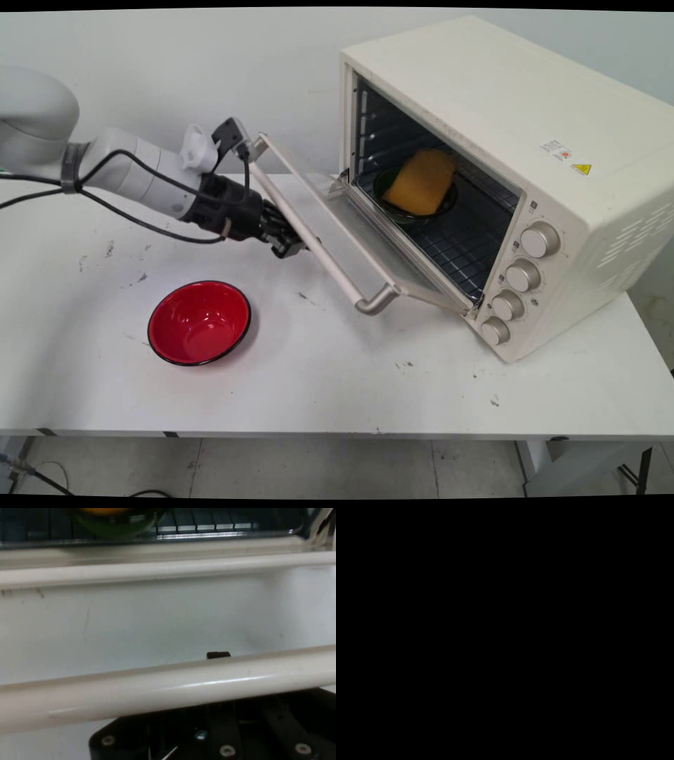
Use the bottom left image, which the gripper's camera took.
What's the camera depth reading for the point at (243, 639)?
=> About 29.0 cm.
Does the point at (102, 609) fall at a range of less than 67 cm from the camera? Write 1 for yes and 0 for no.
=> 1
Where along the depth axis is the point at (169, 604), counting from the camera?
=> About 28.4 cm.
If you measured straight from the point at (211, 613) to the point at (294, 609) with a ruler, what would you get?
=> About 8.4 cm.
Give me the range from the camera to the point at (270, 650).
=> About 29.2 cm.
